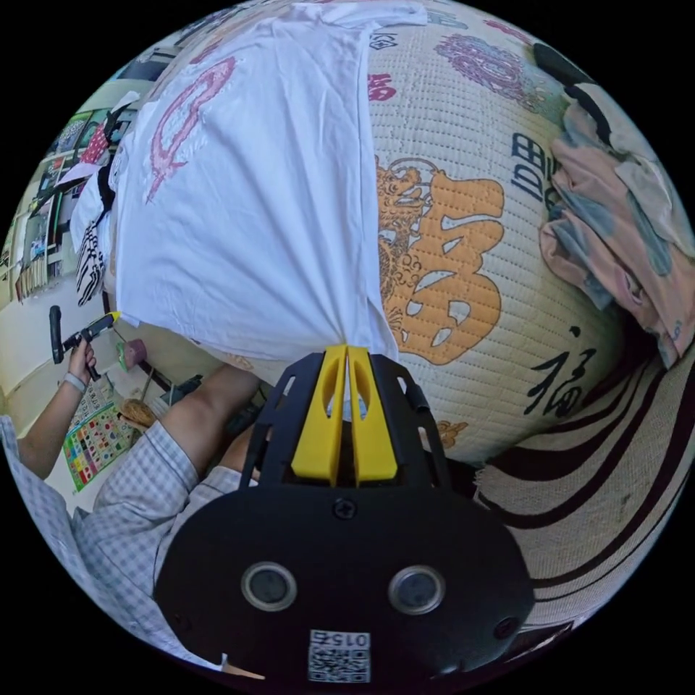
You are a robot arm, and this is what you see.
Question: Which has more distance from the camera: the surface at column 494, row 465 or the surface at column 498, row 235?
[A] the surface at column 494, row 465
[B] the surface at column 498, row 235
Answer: [A] the surface at column 494, row 465

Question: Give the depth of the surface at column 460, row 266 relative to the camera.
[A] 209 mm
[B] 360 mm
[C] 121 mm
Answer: [C] 121 mm

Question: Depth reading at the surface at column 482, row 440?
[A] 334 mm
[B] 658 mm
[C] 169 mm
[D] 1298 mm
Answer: [C] 169 mm

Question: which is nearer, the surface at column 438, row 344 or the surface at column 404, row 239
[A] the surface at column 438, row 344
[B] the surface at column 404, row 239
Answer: [B] the surface at column 404, row 239

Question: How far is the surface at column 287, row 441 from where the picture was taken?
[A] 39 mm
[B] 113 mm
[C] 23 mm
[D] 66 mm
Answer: [D] 66 mm

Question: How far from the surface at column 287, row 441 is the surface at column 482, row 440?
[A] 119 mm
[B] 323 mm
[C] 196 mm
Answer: [C] 196 mm

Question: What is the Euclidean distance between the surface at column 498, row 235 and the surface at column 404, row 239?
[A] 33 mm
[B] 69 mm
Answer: [B] 69 mm

